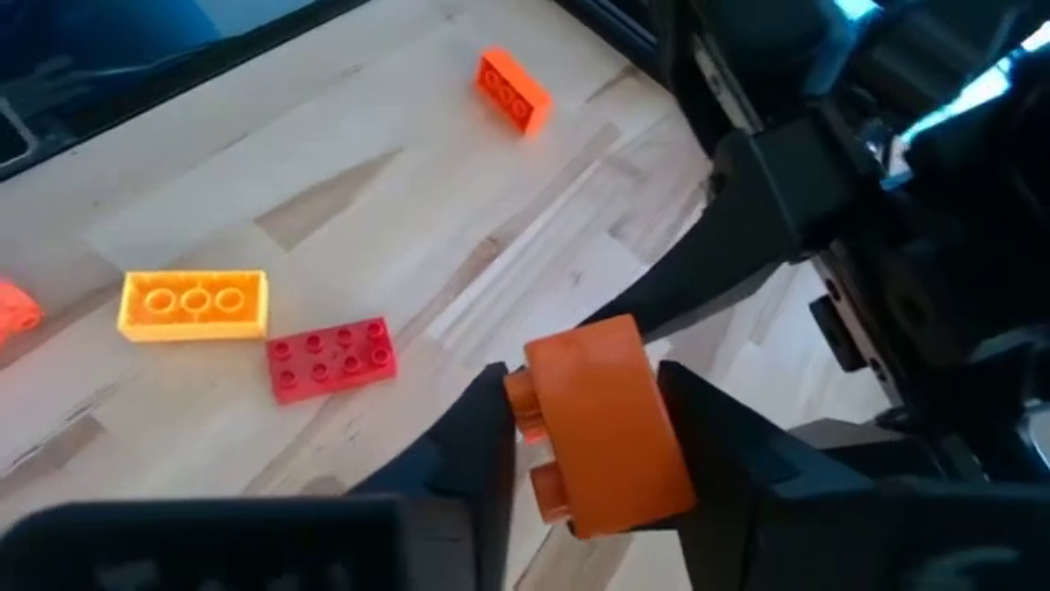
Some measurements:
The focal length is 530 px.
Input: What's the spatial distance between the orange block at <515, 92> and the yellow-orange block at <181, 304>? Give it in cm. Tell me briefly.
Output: The distance is about 26.4 cm.
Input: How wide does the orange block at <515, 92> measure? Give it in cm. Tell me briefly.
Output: 3.4 cm or so.
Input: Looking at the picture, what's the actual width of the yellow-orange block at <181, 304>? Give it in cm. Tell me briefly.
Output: I'd say 3.6 cm.
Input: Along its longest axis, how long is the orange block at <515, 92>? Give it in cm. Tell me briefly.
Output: I'd guess 7.0 cm.
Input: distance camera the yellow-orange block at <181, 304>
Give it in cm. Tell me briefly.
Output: Approximately 27.6 cm.
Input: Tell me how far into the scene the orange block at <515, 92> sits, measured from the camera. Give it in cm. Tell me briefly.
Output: Depth: 40.0 cm.
